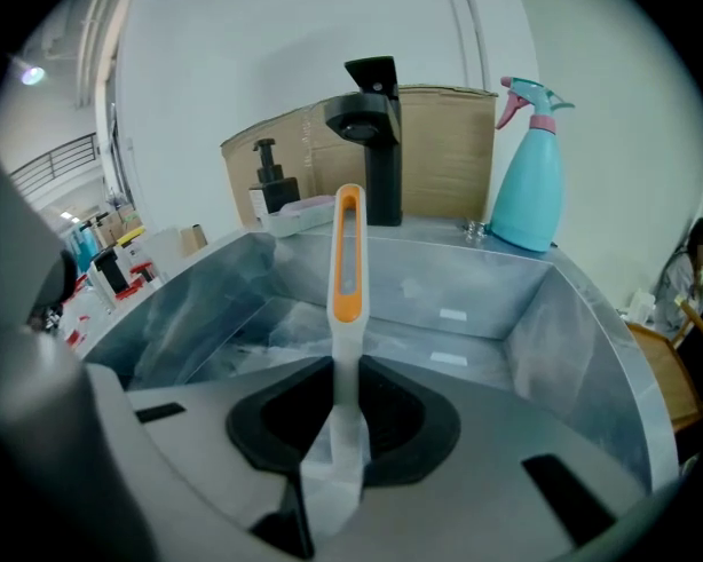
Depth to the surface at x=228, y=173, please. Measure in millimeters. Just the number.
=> 373
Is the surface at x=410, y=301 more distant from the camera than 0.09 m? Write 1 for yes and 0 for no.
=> 1
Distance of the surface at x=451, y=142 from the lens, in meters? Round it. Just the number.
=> 0.19
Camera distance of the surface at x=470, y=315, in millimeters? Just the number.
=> 192
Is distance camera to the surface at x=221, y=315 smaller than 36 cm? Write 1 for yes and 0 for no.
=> 1
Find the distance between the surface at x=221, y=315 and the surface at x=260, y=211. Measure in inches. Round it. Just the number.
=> 7
